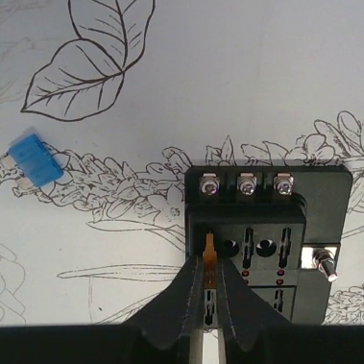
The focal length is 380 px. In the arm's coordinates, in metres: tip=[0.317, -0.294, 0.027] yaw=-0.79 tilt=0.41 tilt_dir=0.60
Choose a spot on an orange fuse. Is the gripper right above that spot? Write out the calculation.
Orange fuse: pixel (212, 250)
Going straight down, the gripper lands at: (199, 264)
Error right in the image: about 0.005 m
Error up in the image: about 0.008 m
Image right, in the arm's axes = (cos(yaw), sin(yaw)) = (cos(-0.79), sin(-0.79)) = (0.704, -0.710)
Image up, in the arm's axes = (-sin(yaw), cos(yaw)) = (0.710, 0.704)
Move = error right * image right + error up * image up = 0.005 * (0.704, -0.710) + 0.008 * (0.710, 0.704) = (0.009, 0.002) m
Goal = tip + move = (0.317, -0.294) + (0.009, 0.002) = (0.326, -0.292) m
Distance to move = sqrt(0.009^2 + 0.002^2) = 0.009 m
Lined up (within 0.02 m)? 0.009 < 0.02, so yes
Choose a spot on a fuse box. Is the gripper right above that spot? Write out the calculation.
Fuse box: pixel (267, 241)
Going straight down, the gripper lands at: (199, 264)
Error right in the image: about 0.028 m
Error up in the image: about 0.004 m
Image right, in the arm's axes = (cos(yaw), sin(yaw)) = (cos(-0.79), sin(-0.79)) = (0.704, -0.710)
Image up, in the arm's axes = (-sin(yaw), cos(yaw)) = (0.710, 0.704)
Move = error right * image right + error up * image up = 0.028 * (0.704, -0.710) + 0.004 * (0.710, 0.704) = (0.023, -0.017) m
Goal = tip + move = (0.317, -0.294) + (0.023, -0.017) = (0.340, -0.311) m
Distance to move = sqrt(0.023^2 + (-0.017)^2) = 0.029 m
Lined up (within 0.02 m)? 0.029 >= 0.02, so no
